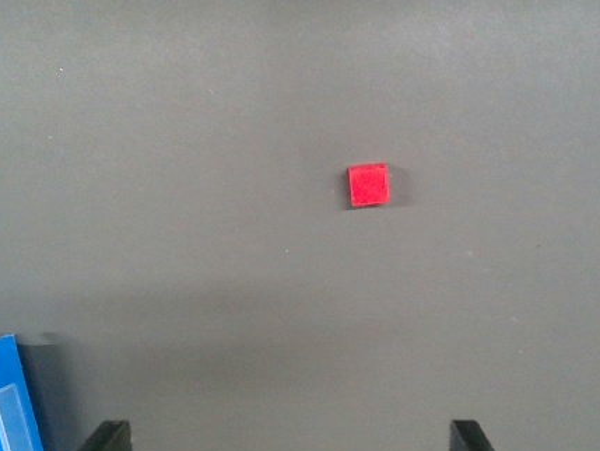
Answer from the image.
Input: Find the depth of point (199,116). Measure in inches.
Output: 21.7 in.
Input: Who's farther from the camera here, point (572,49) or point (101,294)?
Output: Point (101,294).
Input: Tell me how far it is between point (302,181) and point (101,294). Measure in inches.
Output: 10.1 in.
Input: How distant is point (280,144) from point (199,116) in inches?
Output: 3.4 in.
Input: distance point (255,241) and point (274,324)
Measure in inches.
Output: 3.7 in.
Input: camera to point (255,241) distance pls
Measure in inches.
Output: 22.4 in.
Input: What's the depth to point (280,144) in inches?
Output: 21.6 in.
